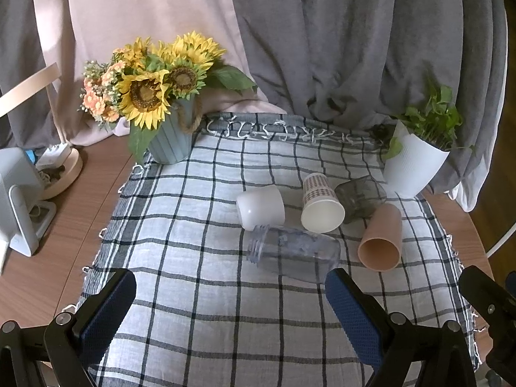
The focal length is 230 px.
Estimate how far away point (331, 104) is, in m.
0.50
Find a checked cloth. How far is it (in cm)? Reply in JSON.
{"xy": [219, 343], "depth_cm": 26.4}
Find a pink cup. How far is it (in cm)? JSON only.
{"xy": [379, 248], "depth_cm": 32.9}
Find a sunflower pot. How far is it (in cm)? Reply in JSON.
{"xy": [169, 146], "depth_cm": 46.0}
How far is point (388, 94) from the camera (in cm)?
45.4
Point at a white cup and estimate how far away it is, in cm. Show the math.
Pixel: (261, 206)
Edges: (238, 213), (283, 203)
Span in the image = √((283 - 238)² + (213 - 203)²) = 46 px
Actual span ≈ 6.9 cm
Distance from the camera = focal length · actual span / span in the image = 230 · 6.9 / 46 = 34.5 cm
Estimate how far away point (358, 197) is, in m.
0.36
